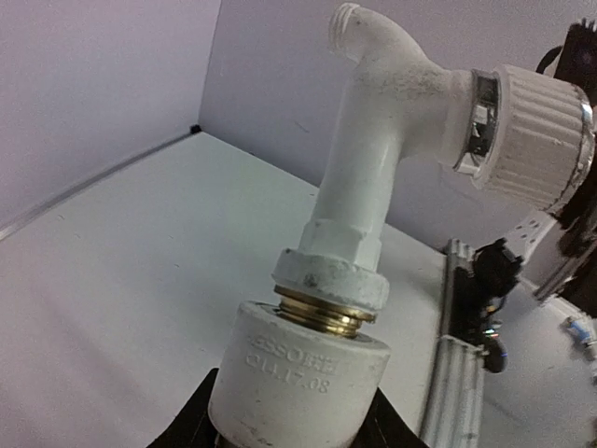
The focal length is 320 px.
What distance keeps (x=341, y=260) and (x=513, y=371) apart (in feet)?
2.04

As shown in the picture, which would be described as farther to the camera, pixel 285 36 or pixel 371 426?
pixel 285 36

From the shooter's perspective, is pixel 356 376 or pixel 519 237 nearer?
pixel 356 376

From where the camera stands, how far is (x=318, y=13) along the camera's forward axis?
596 mm

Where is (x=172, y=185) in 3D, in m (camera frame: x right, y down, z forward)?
(-0.240, -0.067, 0.611)

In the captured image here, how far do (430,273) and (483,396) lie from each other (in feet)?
0.93

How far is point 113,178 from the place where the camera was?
57.5cm

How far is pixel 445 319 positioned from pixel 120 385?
52.9cm

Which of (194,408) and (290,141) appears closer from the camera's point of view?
(194,408)

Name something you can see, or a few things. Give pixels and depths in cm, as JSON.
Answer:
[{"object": "elbow fitting", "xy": [298, 374], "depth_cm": 5.3}, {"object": "tap", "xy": [373, 178], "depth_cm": 7.1}]

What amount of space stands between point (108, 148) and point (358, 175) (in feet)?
2.25

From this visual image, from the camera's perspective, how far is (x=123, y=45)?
498 millimetres

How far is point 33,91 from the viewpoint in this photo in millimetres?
374

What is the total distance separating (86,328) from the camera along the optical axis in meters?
0.34

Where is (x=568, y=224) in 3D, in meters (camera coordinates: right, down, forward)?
(0.216, 0.005, 0.181)

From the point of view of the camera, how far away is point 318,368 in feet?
0.17

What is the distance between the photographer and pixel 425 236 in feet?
2.38

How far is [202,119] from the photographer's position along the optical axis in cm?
87.6
